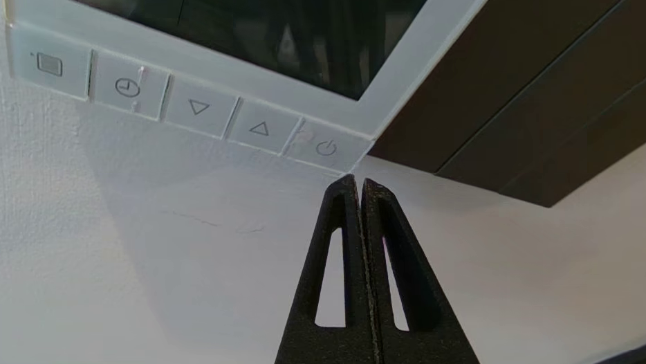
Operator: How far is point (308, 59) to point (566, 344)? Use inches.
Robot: 12 in
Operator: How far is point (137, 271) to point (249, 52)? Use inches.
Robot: 5 in
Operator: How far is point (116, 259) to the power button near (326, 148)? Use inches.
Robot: 5 in
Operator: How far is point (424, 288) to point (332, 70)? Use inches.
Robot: 2 in
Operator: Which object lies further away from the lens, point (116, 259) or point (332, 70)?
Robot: point (116, 259)
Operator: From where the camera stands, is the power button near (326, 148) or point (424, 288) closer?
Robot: point (424, 288)
